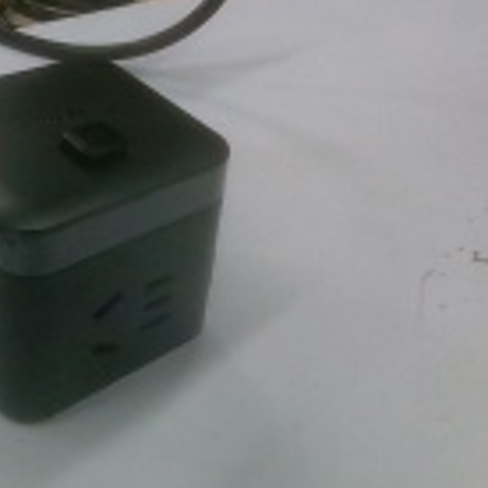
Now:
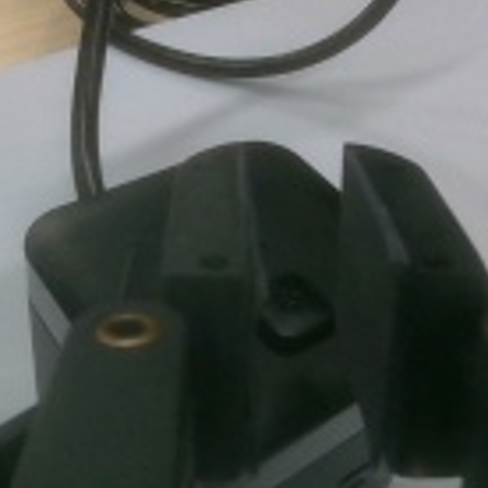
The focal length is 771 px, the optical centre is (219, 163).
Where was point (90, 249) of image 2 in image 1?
out of view
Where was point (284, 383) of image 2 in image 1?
[87, 186]
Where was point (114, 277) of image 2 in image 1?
out of view
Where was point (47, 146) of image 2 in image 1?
out of view
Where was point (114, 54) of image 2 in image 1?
out of view
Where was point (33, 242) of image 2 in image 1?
out of view
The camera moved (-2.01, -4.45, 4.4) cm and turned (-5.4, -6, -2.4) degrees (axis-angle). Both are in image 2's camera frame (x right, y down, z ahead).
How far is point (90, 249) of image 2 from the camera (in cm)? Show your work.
Match in image 1: out of view, so can't triangulate
Depth ≈ 13.0 cm
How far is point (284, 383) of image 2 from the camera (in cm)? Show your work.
Match in image 1: (87, 186)
Lens distortion: small
Without the rotation = (87, 186) rotated by (5.4, 6, 2.4) degrees = (169, 110)
Shift in y = 110 − 383 = -273 px
Pixels from centre = 110 − 163 = -53 px
Depth = (focal length × move down − pixels from centre × move ahead) ÷ shift = (771 × (-4.45) − (-53) × 4.4) ÷ (-273) = (-3430.95 − (-233.2)) ÷ (-273) = -3197.75 ÷ (-273) = 11.7 cm
